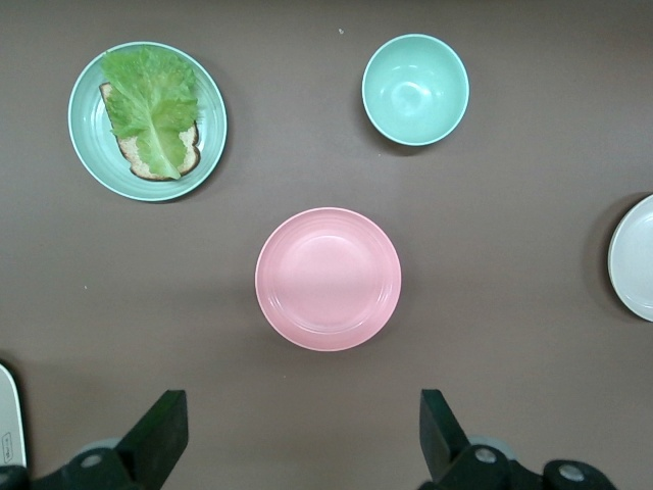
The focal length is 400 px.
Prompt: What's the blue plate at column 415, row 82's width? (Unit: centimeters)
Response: Roughly 13.4 cm.

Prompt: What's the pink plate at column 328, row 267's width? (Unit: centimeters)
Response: Roughly 19.8 cm.

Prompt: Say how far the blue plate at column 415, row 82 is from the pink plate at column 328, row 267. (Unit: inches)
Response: ~10.9 in

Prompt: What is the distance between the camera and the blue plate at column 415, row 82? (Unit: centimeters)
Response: Estimated at 52.6 cm.

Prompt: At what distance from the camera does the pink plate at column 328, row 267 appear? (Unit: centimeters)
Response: It's roughly 55.8 cm from the lens.

